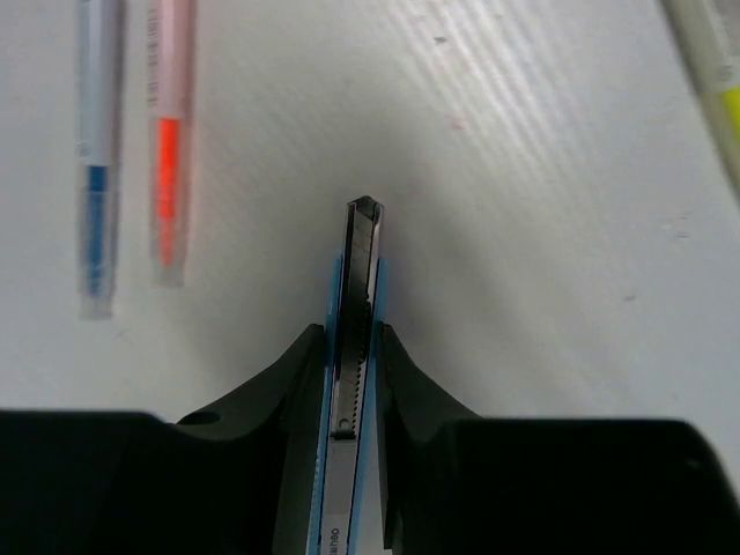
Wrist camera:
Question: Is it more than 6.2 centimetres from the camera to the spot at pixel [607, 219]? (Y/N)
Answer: Y

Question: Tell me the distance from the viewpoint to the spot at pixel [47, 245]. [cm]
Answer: 14.9 centimetres

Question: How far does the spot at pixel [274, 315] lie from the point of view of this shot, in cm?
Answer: 15.1 centimetres

